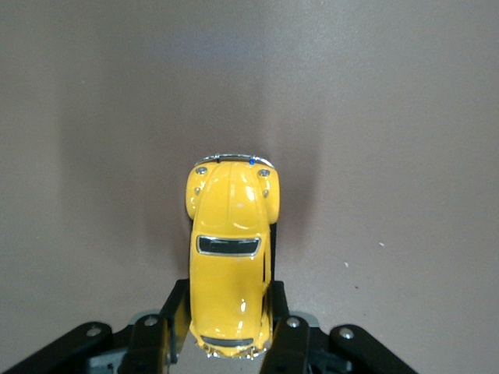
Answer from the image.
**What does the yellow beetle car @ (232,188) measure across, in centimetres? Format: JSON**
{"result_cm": 3.7}

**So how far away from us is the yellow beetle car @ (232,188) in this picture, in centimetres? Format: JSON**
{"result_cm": 13.4}

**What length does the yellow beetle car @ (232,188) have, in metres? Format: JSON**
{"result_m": 0.099}

